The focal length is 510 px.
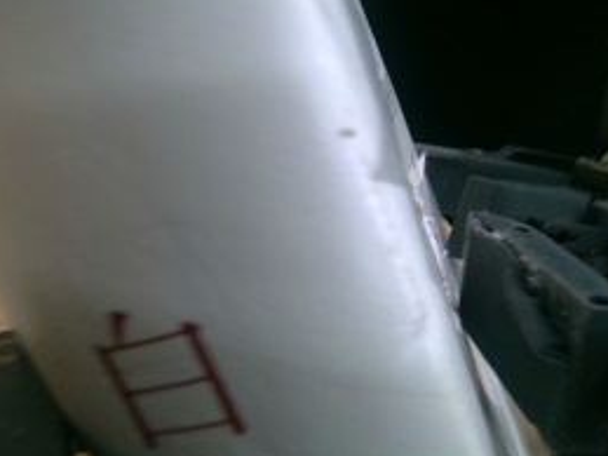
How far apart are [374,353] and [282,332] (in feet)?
0.037

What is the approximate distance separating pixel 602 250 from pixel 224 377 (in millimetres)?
146

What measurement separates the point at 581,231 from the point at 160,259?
14.7 cm

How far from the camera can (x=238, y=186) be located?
0.055 m

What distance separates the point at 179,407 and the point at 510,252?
0.186 ft

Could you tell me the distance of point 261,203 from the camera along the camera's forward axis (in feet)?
0.183

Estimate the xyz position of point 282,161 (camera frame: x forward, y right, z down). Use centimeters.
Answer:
(5.5, -0.2, -0.7)

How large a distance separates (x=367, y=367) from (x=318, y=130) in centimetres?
2.9

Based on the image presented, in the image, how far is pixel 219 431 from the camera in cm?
6.4

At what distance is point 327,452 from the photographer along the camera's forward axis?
64 mm

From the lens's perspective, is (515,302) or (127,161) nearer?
(127,161)

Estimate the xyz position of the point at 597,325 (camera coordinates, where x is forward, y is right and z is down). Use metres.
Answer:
(0.067, 0.037, 0.012)

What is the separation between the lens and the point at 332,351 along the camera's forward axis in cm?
6.1

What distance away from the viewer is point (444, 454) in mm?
67

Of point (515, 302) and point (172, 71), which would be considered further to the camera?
point (515, 302)

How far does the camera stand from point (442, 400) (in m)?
0.065

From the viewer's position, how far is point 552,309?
7.6 centimetres

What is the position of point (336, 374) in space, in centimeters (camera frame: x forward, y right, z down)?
(6.2, 0.4, 1.8)

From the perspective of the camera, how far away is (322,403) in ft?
0.205

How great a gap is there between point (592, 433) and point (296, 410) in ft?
0.131

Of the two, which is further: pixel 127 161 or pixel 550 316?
pixel 550 316
